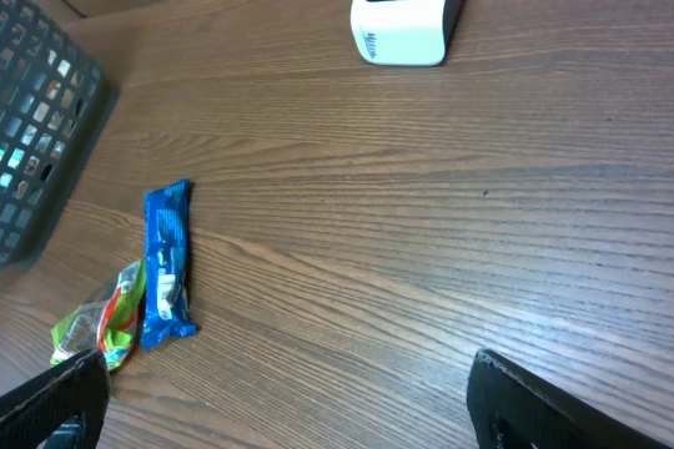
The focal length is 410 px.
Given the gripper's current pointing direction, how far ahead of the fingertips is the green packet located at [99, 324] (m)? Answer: 0.259
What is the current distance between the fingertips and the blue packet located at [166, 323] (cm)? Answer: 33.9
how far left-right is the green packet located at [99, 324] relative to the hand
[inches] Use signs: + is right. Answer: -7.6
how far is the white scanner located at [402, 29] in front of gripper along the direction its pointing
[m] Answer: 0.333
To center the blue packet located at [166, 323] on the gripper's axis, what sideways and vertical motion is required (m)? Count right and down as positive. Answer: (-0.121, 0.189)
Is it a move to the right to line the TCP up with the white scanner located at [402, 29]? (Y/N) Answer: Y
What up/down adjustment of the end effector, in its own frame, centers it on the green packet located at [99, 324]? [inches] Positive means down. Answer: 7.7
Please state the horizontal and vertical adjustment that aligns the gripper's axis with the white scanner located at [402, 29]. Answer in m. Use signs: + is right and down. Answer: (0.103, -0.079)
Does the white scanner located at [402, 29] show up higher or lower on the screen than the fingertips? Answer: higher
